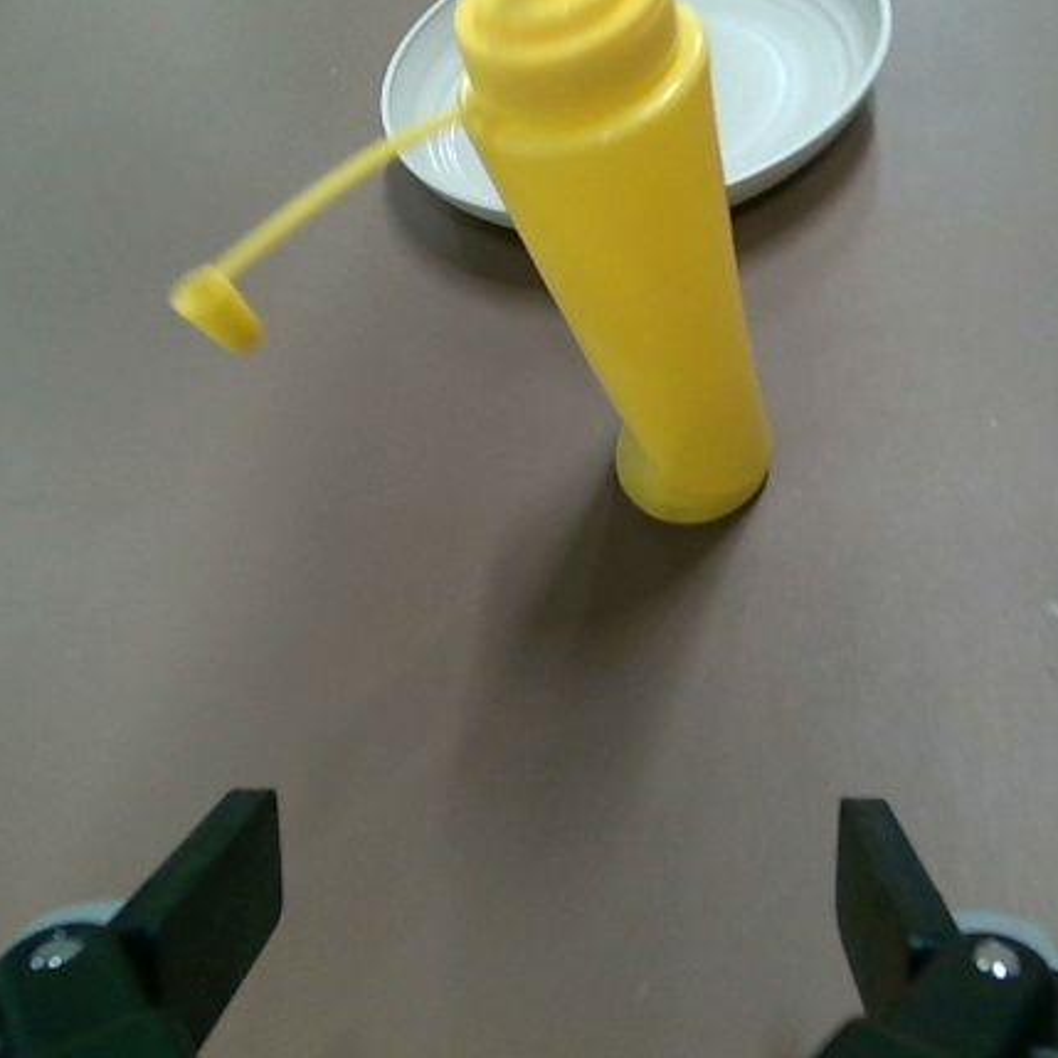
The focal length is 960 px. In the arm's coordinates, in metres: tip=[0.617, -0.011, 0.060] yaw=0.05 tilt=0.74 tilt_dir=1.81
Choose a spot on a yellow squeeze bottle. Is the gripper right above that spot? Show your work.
Yellow squeeze bottle: pixel (588, 119)
Where the gripper would land: (631, 893)
Error right in the picture ≈ 0.017 m, ignoring height (the point only appears left of the landing spot because of the viewpoint)
Error up in the picture ≈ 0.095 m
Picture right, in the arm's axes = (cos(yaw), sin(yaw)) = (cos(0.05), sin(0.05)) = (0.999, 0.050)
Picture up, in the arm's axes = (-sin(yaw), cos(yaw)) = (-0.050, 0.999)
Move = error right * picture right + error up * picture up = 0.017 * (0.999, 0.050) + 0.095 * (-0.050, 0.999) = (0.012, 0.096) m
Target = tip + move = (0.617, -0.011) + (0.012, 0.096) = (0.629, 0.085) m
Distance to move = sqrt(0.012^2 + 0.096^2) = 0.097 m
Lined up (within 0.02 m)? 0.097 >= 0.02, so no
